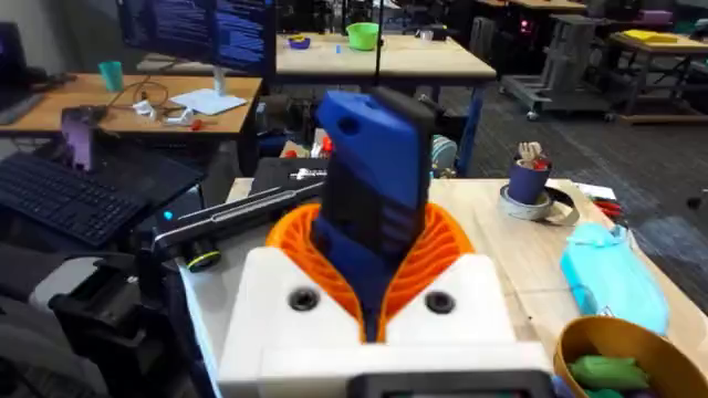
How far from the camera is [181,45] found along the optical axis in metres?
1.451

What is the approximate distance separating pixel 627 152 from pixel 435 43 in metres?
1.701

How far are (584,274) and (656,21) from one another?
13.971ft

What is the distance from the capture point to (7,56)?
62.63 inches

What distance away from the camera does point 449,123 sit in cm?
244.4

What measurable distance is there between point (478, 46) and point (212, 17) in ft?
12.059

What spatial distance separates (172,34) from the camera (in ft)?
4.730

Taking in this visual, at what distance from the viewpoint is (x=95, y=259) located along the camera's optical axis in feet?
1.184

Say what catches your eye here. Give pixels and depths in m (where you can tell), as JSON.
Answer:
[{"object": "tan bucket", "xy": [620, 353], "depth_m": 0.479}, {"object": "blue screwdriver", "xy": [371, 188]}]

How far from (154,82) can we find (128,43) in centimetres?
23.0

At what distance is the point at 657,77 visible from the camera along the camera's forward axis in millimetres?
3889

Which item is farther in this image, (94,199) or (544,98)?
(544,98)

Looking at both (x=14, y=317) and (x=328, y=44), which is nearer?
(x=14, y=317)

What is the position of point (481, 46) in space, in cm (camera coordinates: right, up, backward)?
(133.4, 159.4, -439.4)

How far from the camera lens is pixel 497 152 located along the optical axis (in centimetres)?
297.2

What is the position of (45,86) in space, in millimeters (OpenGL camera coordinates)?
(-1281, 438, -1653)

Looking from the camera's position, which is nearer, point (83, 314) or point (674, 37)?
point (83, 314)

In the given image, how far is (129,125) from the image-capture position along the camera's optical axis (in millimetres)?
1342
